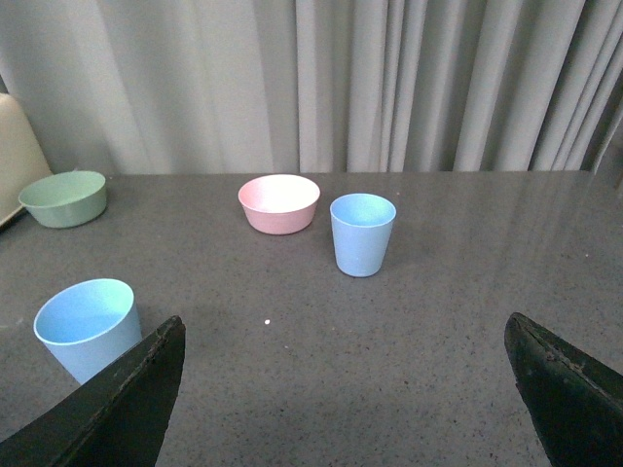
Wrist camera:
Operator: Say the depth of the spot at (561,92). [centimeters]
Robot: 65.1
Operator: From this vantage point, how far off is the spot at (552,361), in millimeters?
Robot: 81
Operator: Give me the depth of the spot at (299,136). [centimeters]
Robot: 71.2
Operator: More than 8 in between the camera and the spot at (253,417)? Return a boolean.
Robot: true
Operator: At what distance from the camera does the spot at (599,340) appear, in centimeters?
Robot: 39.3
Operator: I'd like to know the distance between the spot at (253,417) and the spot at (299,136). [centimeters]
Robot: 51.4
